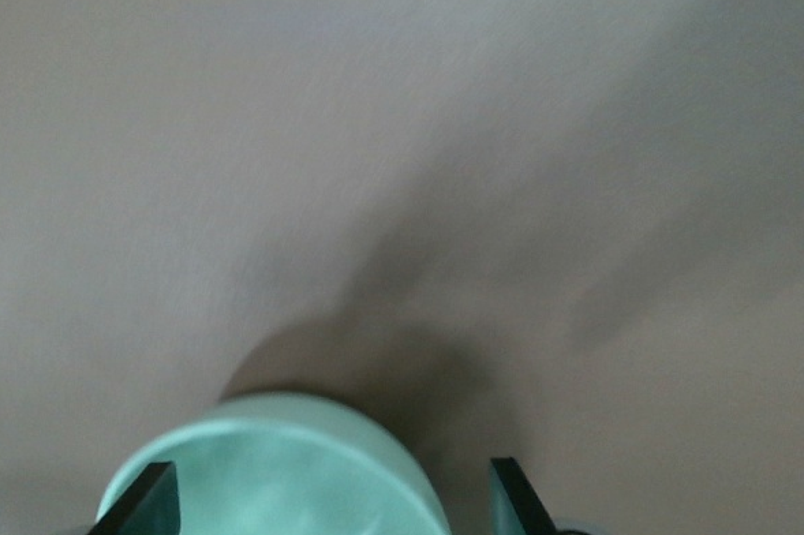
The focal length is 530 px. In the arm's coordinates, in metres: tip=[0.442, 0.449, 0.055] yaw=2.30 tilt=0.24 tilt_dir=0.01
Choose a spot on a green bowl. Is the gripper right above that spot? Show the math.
Green bowl: pixel (305, 502)
Spot straight below the gripper: (365, 376)
Offset right in the image ≈ -0.024 m
Offset up in the image ≈ -0.054 m
Image right, in the arm's axes = (cos(yaw), sin(yaw)) = (cos(2.30), sin(2.30)) = (-0.666, 0.746)
Image up, in the arm's axes = (-sin(yaw), cos(yaw)) = (-0.746, -0.666)
Move = offset right × image right + offset up × image up = -0.024 × (-0.666, 0.746) + (-0.054) × (-0.746, -0.666) = (0.056, 0.018) m
Target = tip + move = (0.442, 0.449) + (0.056, 0.018) = (0.498, 0.467) m
Length of the move = √(0.056² + 0.018²) = 0.059 m
Lined up (within 0.02 m)? 0.059 ≥ 0.02, so no
